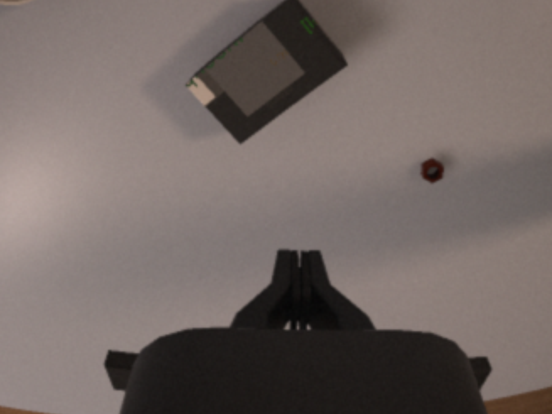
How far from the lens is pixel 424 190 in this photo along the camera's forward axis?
1.320 feet

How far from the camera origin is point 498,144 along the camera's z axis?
372 millimetres

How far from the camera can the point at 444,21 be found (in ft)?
1.044

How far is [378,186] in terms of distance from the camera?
0.403 metres

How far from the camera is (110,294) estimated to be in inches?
19.53

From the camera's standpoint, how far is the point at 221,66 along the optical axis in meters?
0.311

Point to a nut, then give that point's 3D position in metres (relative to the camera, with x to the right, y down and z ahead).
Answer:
(436, 174), at (0.149, -0.030, 0.387)

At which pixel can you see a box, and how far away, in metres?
(267, 70), 0.311 metres
